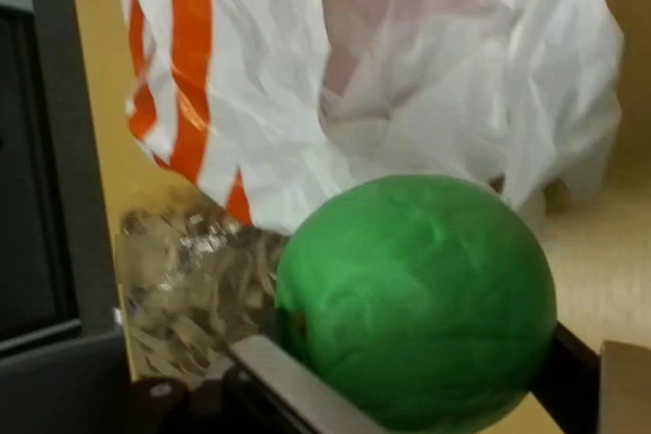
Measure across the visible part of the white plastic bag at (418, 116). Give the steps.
Real span ~ 27.1 cm
Opposite edges: (130, 116), (619, 116)
Span in pixels = 619 - 130 = 489 px
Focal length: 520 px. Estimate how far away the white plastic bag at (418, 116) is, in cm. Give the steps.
Distance = focal length * real span / span in pixels = 520 * 27.1 / 489 = 28.8 cm
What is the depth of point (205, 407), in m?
0.11
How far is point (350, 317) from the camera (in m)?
0.12
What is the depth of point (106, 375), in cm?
91.5
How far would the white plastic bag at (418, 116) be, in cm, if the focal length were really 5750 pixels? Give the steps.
Distance = focal length * real span / span in pixels = 5750 * 27.1 / 489 = 318.7 cm
